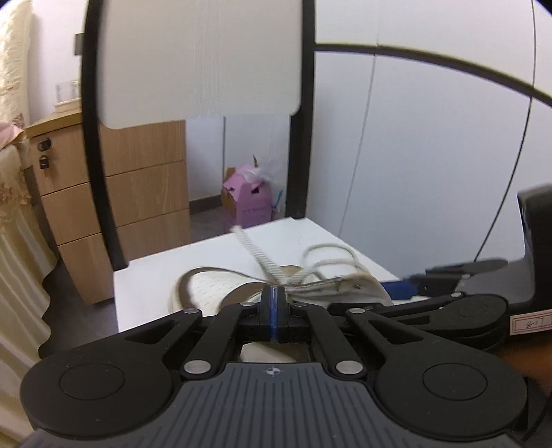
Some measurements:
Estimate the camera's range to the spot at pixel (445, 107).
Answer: Approximately 37.7 cm
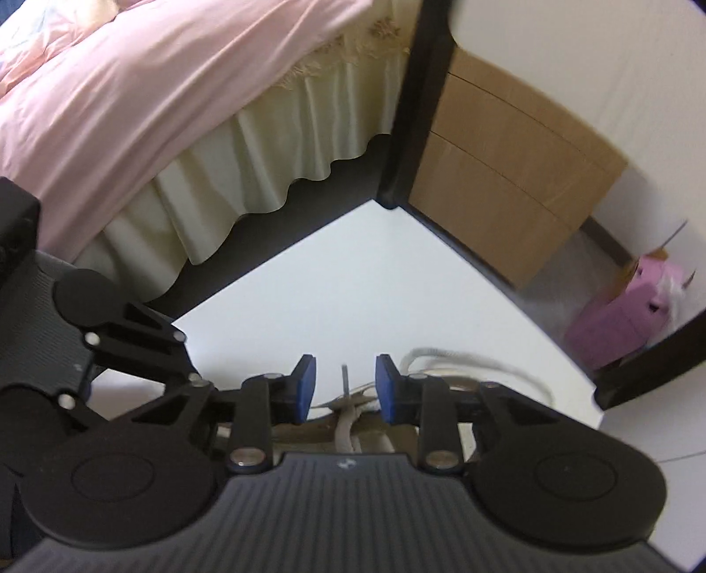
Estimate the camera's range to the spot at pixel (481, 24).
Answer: Approximately 16.6 cm
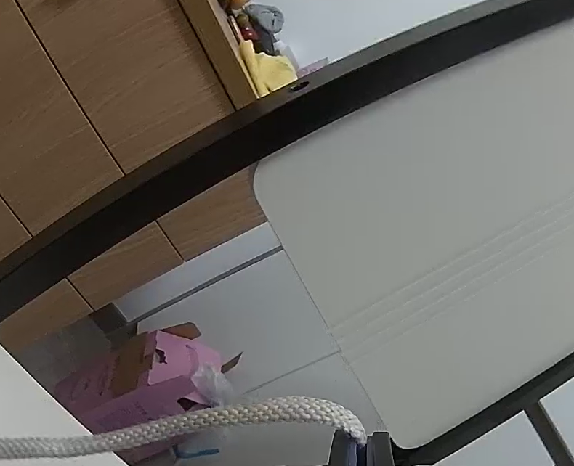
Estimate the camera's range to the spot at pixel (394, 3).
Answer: Approximately 96.1 cm
